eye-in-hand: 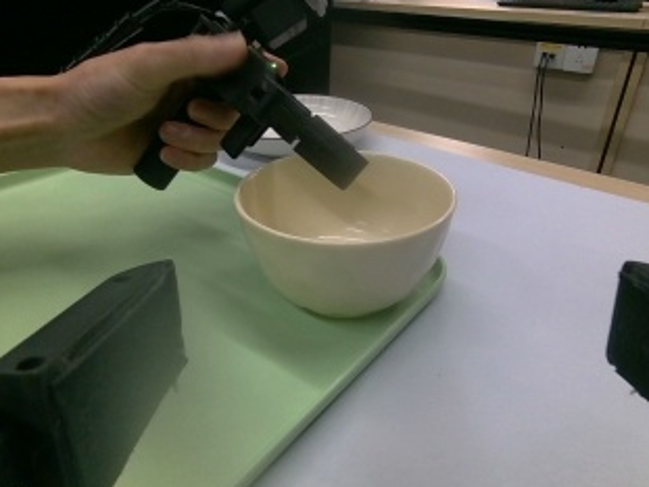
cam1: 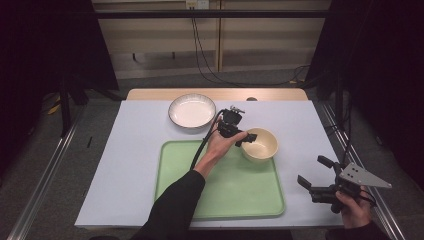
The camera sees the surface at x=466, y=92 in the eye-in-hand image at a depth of 5.1 ft.
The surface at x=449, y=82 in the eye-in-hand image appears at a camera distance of 5.2 ft.
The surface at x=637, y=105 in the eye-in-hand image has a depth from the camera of 4.1 ft.
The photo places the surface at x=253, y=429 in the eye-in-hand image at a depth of 0.6 ft.
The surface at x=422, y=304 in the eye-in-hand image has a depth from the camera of 0.8 ft.
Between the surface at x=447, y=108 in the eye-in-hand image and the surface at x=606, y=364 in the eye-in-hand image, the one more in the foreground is the surface at x=606, y=364 in the eye-in-hand image.
